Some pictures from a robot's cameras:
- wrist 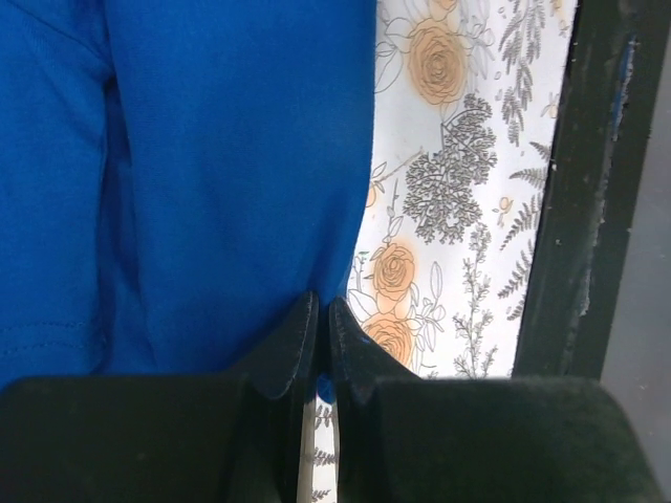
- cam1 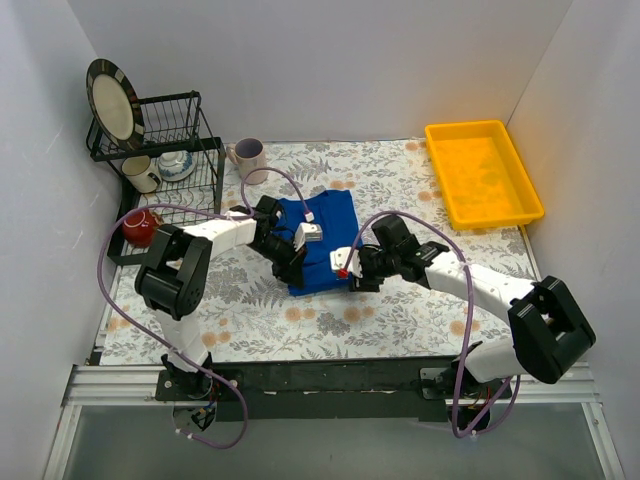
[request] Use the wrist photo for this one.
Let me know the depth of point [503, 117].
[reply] around 9.2 inches
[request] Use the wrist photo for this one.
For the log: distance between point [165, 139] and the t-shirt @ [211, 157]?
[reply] around 0.5 inches
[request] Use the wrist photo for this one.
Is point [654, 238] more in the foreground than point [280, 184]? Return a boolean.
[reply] false
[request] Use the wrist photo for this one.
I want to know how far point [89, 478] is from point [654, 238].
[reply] around 17.9 inches
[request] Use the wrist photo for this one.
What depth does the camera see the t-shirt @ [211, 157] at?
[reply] around 4.7 inches
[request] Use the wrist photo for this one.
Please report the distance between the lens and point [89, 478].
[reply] around 1.1 inches
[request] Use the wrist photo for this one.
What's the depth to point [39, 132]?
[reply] around 4.4 inches
